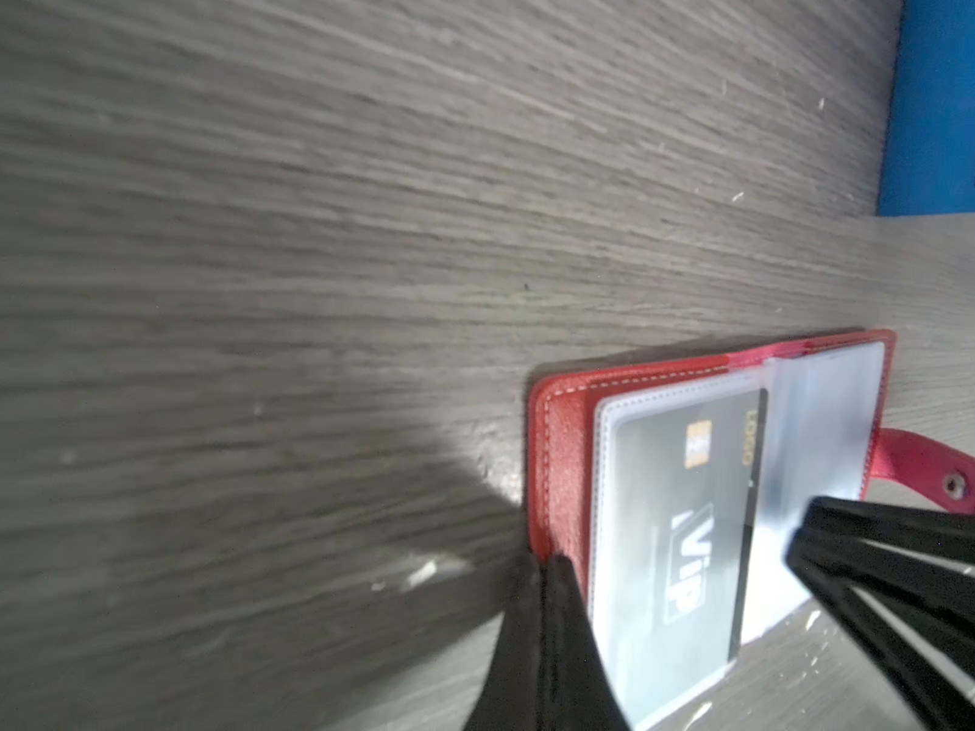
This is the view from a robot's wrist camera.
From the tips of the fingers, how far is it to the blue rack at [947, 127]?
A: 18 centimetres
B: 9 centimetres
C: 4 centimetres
A
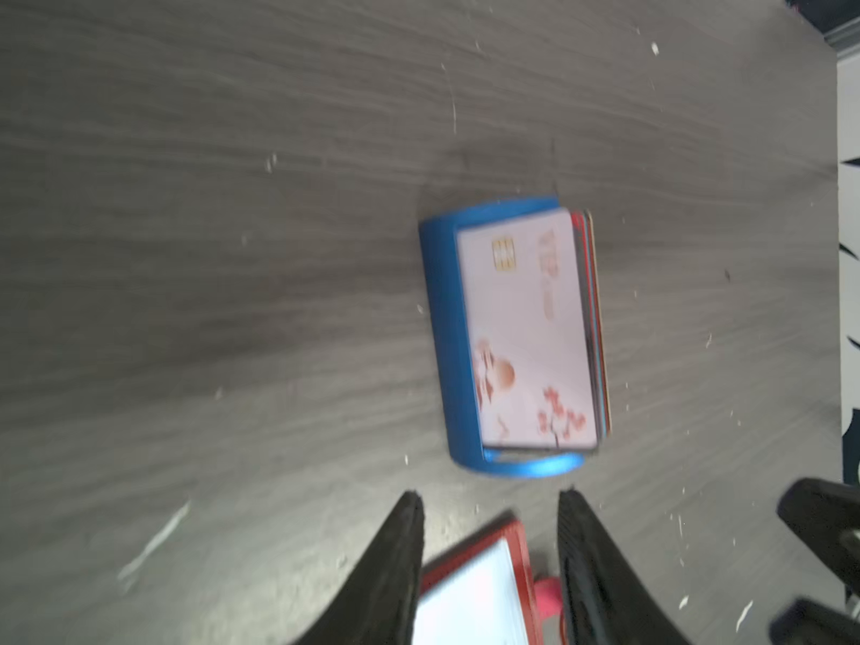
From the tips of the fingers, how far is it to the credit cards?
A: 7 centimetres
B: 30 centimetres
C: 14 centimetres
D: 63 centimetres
A
